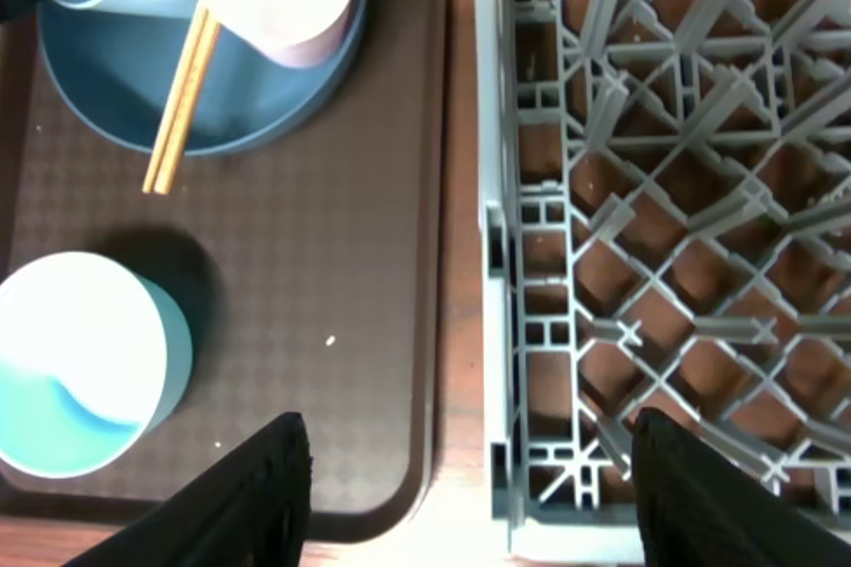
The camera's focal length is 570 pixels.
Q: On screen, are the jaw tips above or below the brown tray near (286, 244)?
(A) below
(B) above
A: (A) below
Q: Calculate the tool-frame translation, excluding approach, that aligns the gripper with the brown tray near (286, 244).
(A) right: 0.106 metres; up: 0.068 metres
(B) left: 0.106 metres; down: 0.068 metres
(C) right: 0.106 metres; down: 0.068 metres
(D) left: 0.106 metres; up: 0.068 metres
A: (B) left: 0.106 metres; down: 0.068 metres
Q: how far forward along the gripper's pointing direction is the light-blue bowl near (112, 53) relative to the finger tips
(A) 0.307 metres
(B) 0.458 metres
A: (A) 0.307 metres
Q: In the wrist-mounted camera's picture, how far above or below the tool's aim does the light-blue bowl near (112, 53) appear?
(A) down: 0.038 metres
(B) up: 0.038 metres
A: (B) up: 0.038 metres
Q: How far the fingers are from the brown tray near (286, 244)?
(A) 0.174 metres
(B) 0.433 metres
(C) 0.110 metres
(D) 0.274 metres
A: (D) 0.274 metres
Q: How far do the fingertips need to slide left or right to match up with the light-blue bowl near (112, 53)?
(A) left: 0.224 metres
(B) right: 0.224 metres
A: (A) left: 0.224 metres
